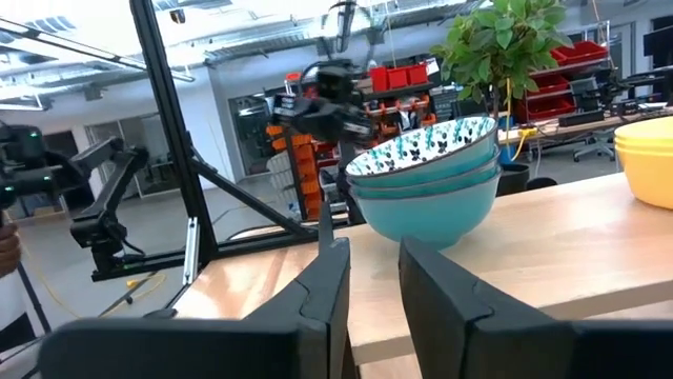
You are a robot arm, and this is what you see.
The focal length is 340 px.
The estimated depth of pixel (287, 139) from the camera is 292.2 centimetres.
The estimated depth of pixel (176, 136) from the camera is 74.8 centimetres.
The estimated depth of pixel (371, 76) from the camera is 255.6 centimetres.
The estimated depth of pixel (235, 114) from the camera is 506.3 centimetres.
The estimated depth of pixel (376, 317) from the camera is 20.2 centimetres.
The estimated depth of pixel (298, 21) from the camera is 479.9 centimetres.
